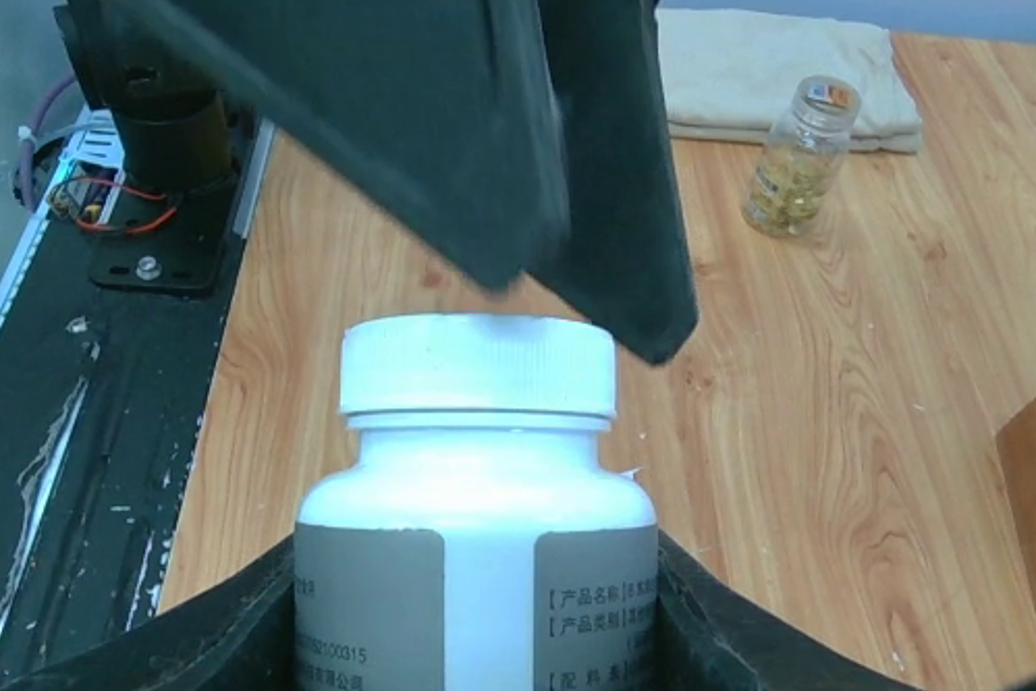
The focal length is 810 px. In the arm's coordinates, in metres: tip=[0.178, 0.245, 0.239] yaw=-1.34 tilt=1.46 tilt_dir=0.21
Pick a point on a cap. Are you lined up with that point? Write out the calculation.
Cap: at (430, 360)
Going straight down, the gripper lands at: (484, 538)
Offset right in the picture: about -0.012 m
Offset up in the picture: about -0.004 m
Picture right, in the arm's axes = (cos(yaw), sin(yaw)) = (cos(-1.34), sin(-1.34)) = (0.229, -0.973)
Picture up, in the arm's axes = (-sin(yaw), cos(yaw)) = (0.973, 0.229)
Move = offset right * picture right + offset up * picture up = -0.012 * (0.229, -0.973) + (-0.004) * (0.973, 0.229) = (-0.007, 0.011) m
New position = tip + move = (0.178, 0.245) + (-0.007, 0.011) = (0.171, 0.256) m
Distance to move = sqrt((-0.007)^2 + 0.011^2) = 0.013 m
Lined up (within 0.02 m)? 0.013 < 0.02, so yes
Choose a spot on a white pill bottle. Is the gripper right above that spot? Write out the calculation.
White pill bottle: at (476, 563)
Going straight down, the gripper lands at: (484, 538)
Offset right in the picture: about -0.006 m
Offset up in the picture: about -0.028 m
Picture right, in the arm's axes = (cos(yaw), sin(yaw)) = (cos(-1.34), sin(-1.34)) = (0.229, -0.973)
Picture up, in the arm's axes = (-sin(yaw), cos(yaw)) = (0.973, 0.229)
Move = offset right * picture right + offset up * picture up = -0.006 * (0.229, -0.973) + (-0.028) * (0.973, 0.229) = (-0.029, -0.001) m
New position = tip + move = (0.178, 0.245) + (-0.029, -0.001) = (0.149, 0.244) m
Distance to move = sqrt((-0.029)^2 + (-0.001)^2) = 0.029 m
Lined up (within 0.02 m)? 0.029 >= 0.02, so no
